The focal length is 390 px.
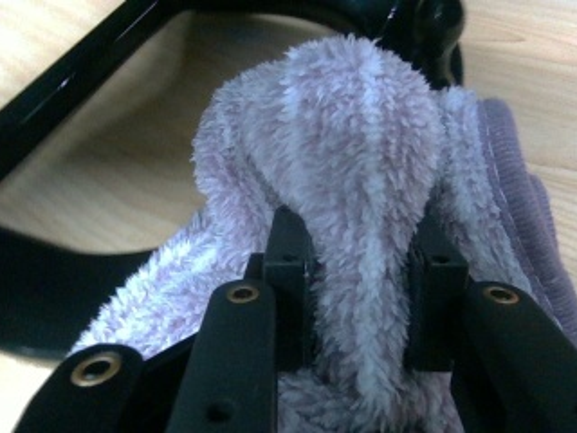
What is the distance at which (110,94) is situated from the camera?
9.18 inches

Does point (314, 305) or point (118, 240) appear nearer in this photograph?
point (314, 305)

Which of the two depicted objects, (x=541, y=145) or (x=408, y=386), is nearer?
(x=408, y=386)

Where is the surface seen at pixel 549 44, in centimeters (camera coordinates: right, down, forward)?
(12.6, -8.3, 18.1)

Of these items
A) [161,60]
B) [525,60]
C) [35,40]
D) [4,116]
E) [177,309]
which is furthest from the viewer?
[35,40]

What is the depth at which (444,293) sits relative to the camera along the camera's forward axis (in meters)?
0.073

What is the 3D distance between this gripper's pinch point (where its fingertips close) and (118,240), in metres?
0.100

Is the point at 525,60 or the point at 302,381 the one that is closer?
the point at 302,381

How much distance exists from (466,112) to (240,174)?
76mm

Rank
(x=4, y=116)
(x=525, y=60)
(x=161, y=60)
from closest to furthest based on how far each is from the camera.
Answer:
(x=525, y=60)
(x=4, y=116)
(x=161, y=60)

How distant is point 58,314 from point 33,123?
135mm

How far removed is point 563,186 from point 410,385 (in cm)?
10.3

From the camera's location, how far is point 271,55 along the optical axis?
224 millimetres

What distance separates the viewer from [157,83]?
0.230 metres

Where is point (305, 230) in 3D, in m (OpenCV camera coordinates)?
(0.004, 0.003, 0.089)

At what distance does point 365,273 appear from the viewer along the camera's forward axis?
0.271 ft

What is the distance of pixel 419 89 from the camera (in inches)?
3.86

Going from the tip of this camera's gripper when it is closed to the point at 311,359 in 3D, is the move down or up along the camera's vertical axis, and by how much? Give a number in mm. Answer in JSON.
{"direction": "down", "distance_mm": 24}

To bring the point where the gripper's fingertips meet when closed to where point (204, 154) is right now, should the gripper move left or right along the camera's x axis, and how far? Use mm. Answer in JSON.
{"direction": "left", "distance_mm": 40}

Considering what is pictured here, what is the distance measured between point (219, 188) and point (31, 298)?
82 mm

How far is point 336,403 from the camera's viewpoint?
7.8 cm

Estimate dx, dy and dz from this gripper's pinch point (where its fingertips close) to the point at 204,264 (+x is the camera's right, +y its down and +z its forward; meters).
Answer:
(-0.039, 0.008, 0.004)

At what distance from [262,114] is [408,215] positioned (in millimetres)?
45

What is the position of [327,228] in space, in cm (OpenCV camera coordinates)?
(0.9, 0.3, 8.8)

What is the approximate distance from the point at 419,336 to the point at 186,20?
0.269 metres

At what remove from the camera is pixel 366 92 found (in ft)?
0.307

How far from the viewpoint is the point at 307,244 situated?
0.084 metres
